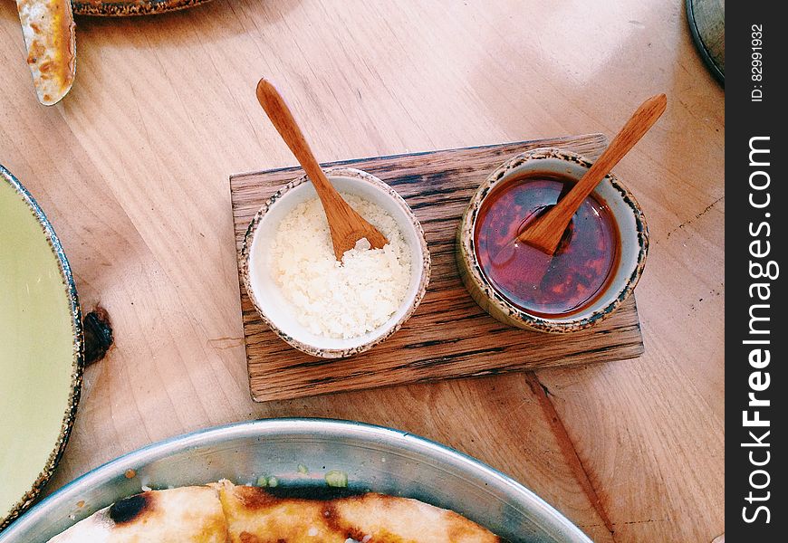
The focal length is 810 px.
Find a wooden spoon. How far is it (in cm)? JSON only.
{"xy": [326, 192], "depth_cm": 31.1}
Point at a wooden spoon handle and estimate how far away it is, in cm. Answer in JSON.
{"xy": [294, 138], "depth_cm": 29.6}
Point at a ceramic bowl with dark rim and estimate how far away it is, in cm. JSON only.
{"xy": [601, 193], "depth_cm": 32.3}
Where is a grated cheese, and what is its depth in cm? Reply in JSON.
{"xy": [334, 280], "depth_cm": 32.1}
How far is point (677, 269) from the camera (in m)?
0.368
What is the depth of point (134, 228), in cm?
36.2
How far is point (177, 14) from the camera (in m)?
0.370
